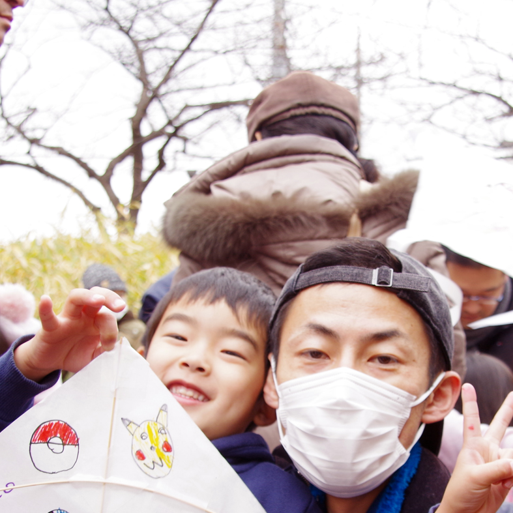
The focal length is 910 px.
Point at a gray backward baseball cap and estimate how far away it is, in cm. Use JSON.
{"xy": [390, 281], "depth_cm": 94.5}
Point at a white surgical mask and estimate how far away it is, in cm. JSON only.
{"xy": [345, 428], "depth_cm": 89.9}
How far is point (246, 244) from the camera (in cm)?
134.8
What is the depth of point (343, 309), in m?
0.938
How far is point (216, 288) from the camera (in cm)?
106.8
